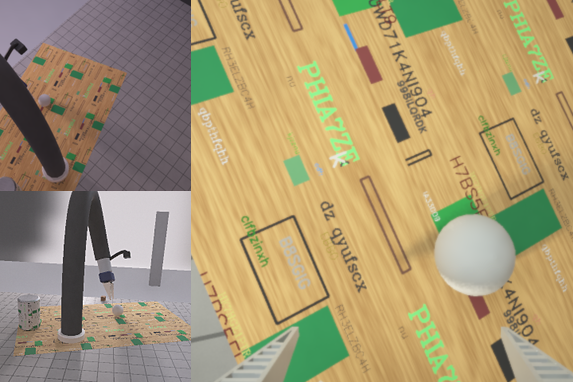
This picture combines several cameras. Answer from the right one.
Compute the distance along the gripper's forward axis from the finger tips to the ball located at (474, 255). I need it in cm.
2.6 cm.
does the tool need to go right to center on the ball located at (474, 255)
Yep.
